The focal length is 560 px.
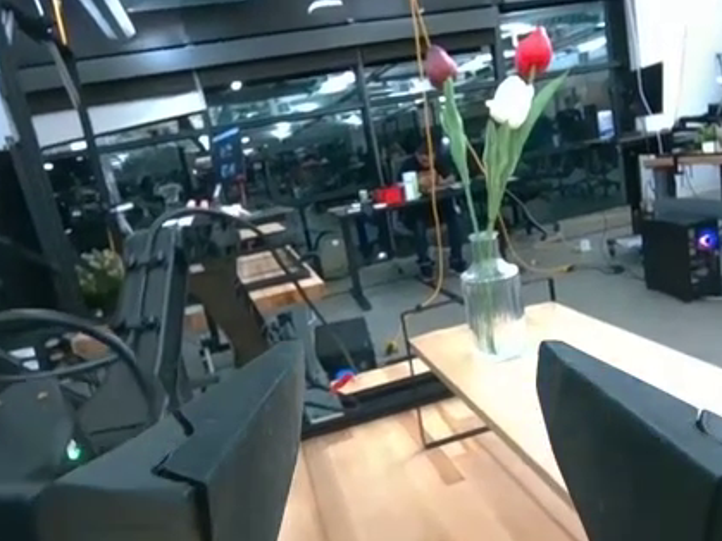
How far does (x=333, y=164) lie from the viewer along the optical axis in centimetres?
461.6

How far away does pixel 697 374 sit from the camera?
44.8 cm

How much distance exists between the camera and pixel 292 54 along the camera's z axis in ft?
14.90

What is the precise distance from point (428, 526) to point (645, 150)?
3.87 m

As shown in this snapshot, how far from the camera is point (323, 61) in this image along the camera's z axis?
4578 mm

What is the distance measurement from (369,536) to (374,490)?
76 millimetres

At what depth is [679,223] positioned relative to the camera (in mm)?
3124

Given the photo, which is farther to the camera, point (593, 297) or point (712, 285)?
point (593, 297)

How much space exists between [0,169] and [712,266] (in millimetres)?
4138

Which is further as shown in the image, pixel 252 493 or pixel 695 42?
pixel 695 42

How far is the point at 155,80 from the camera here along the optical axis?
449.2 cm

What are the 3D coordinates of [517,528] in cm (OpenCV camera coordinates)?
(15.0, 24.6, 52.5)

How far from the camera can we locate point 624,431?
7.5cm

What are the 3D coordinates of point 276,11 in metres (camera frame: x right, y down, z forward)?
(-0.665, -2.057, 4.473)

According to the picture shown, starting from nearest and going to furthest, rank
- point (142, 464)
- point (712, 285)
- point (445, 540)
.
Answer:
point (142, 464) < point (445, 540) < point (712, 285)

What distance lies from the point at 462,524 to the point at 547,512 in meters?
0.08

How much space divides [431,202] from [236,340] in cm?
336.8

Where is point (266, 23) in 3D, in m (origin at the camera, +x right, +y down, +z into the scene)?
(-0.747, -1.963, 4.480)

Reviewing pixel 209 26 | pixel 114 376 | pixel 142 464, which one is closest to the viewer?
pixel 142 464

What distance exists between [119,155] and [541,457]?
450.6cm

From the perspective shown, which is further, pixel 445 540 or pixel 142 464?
pixel 445 540

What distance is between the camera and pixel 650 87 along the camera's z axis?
3680mm

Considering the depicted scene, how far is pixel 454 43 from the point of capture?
15.402ft
